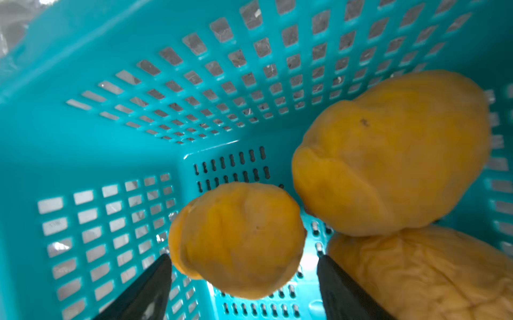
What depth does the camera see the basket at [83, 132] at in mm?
93 millimetres

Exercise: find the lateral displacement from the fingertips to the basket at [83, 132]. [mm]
Left by 86 millimetres

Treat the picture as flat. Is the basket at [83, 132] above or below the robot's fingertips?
Above

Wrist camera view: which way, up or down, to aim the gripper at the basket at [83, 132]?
Up

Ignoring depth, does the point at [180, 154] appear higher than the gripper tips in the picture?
Yes

